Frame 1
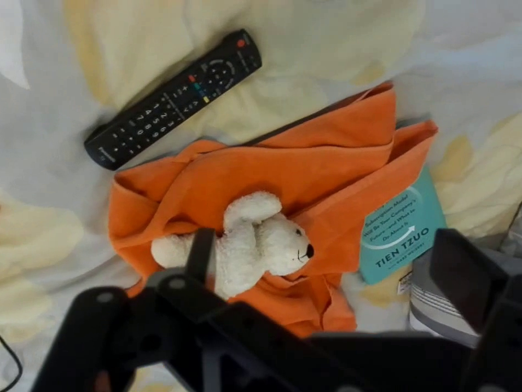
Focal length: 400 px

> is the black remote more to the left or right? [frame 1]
left
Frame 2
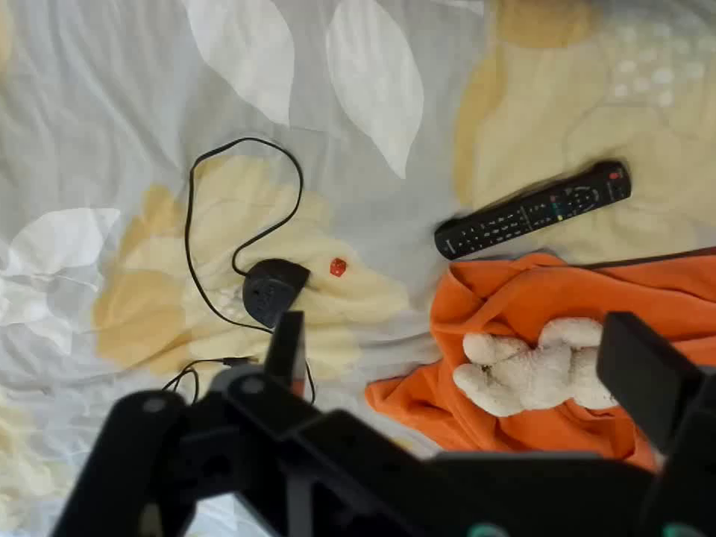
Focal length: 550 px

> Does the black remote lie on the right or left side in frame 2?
right
